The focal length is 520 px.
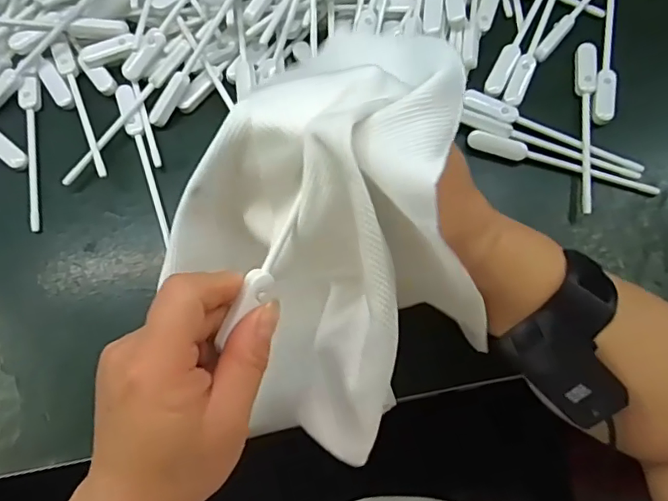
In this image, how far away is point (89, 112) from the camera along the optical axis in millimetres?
398

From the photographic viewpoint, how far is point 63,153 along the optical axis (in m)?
0.404

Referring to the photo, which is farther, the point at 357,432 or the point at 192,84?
the point at 192,84

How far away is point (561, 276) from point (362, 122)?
140 millimetres

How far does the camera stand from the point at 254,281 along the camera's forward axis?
246mm

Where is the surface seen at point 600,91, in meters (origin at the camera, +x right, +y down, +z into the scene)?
(0.206, -0.122, 0.401)

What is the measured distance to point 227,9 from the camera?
0.385 m

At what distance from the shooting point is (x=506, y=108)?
15.63 inches

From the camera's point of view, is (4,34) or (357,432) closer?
(357,432)

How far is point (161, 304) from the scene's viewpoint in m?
0.213

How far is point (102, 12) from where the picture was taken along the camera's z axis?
411 millimetres

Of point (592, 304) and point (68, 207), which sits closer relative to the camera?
point (592, 304)

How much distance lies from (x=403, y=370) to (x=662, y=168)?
252 millimetres

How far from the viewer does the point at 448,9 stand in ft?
1.318

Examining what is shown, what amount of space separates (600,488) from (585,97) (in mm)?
378

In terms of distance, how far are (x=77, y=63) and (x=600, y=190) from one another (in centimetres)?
41.4

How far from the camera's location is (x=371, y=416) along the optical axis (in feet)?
0.901

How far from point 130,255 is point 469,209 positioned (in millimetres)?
247

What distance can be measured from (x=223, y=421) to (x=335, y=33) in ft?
1.000

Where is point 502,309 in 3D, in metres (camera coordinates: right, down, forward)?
(0.095, 0.033, 0.295)

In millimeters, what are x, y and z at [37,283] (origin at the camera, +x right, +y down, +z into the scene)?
(-214, 24, 376)
